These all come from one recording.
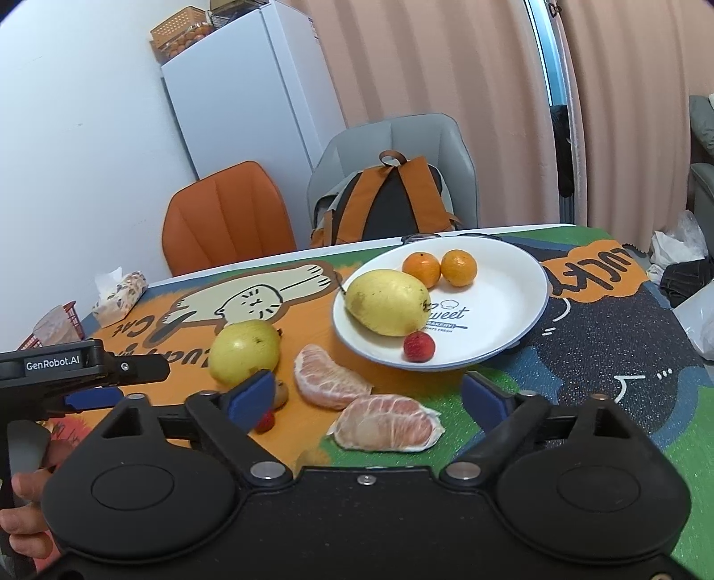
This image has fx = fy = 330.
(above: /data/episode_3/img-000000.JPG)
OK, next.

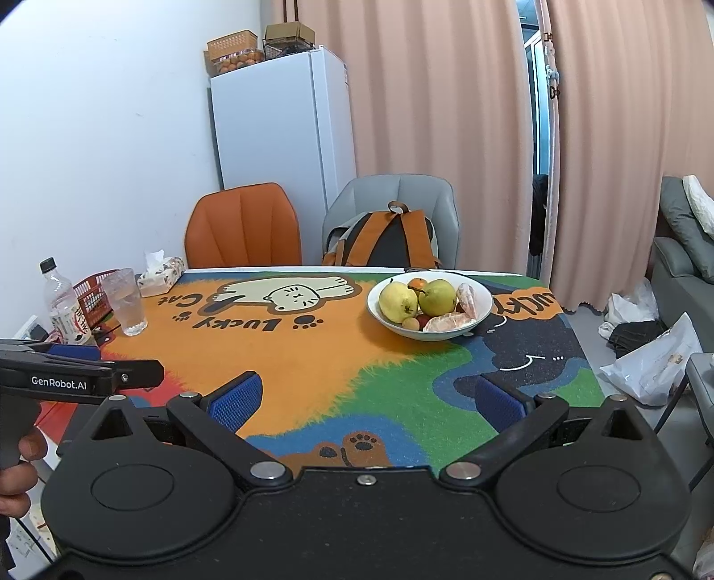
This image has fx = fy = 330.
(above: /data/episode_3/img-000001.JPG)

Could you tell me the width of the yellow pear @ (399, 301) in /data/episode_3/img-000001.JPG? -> ~5.9 centimeters
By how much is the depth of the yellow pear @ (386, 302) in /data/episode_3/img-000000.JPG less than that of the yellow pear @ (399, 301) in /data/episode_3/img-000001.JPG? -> 22.2 centimeters
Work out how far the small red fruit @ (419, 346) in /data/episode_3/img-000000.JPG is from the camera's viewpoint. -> ~26.8 centimeters
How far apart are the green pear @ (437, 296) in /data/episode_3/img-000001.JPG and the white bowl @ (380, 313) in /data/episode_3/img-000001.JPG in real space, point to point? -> ~9.8 centimeters
